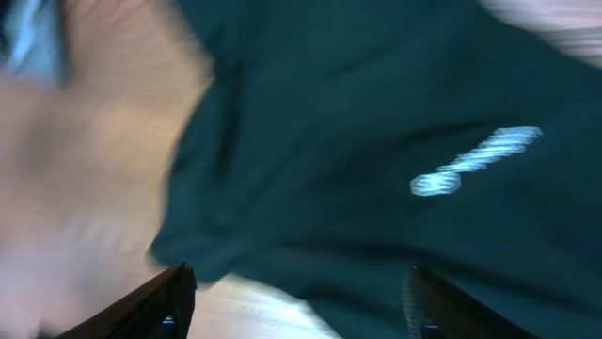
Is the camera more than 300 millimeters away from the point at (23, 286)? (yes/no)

Yes.

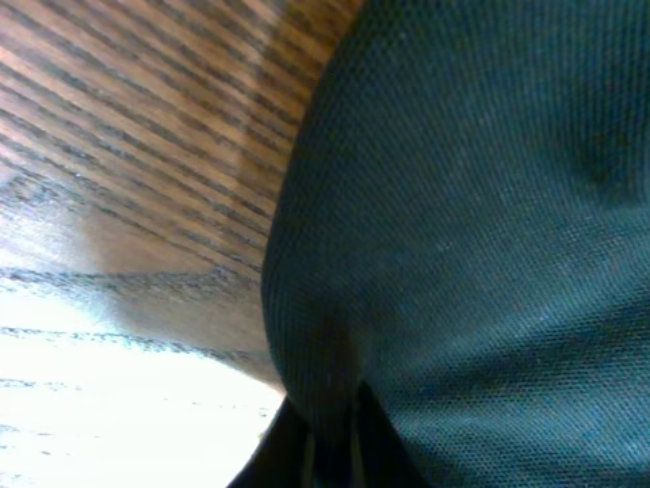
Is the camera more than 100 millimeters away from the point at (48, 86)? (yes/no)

No.

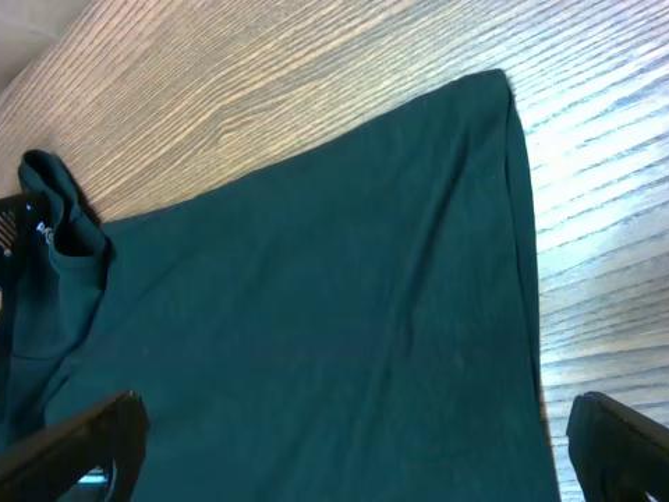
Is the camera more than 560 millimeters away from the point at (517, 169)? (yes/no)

No.

